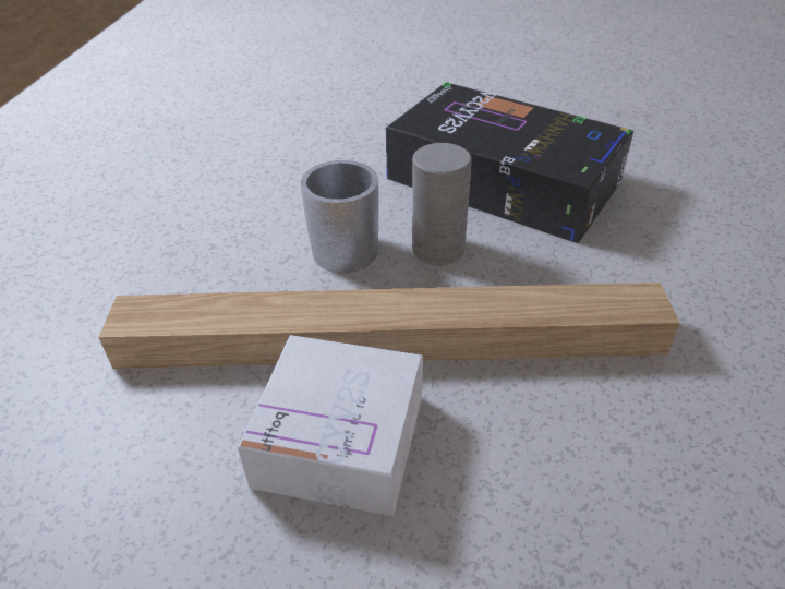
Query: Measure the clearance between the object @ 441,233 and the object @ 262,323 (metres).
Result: 0.047
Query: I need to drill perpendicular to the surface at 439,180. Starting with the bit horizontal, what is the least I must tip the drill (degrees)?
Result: 0
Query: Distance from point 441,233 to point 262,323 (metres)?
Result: 0.122
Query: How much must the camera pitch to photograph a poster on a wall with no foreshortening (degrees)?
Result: 42
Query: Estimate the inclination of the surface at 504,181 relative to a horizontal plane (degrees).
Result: 90
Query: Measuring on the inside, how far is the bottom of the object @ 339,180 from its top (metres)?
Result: 0.046
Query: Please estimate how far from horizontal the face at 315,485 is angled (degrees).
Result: 90
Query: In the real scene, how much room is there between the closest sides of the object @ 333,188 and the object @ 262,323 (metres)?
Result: 0.041
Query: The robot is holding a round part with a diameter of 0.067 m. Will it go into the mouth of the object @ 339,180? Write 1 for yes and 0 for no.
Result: 0
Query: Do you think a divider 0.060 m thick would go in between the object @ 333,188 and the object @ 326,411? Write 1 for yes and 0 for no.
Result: 1
